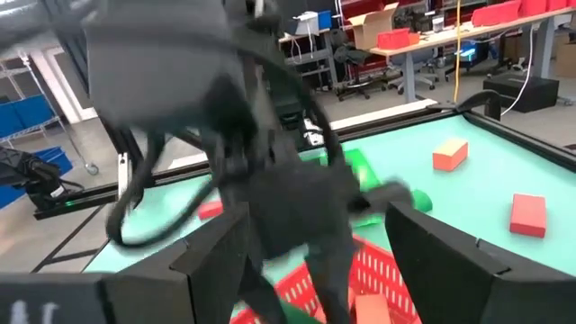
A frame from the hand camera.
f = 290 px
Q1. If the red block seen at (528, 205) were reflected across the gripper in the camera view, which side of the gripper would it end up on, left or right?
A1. left

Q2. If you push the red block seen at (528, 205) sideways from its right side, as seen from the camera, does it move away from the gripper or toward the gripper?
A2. toward the gripper

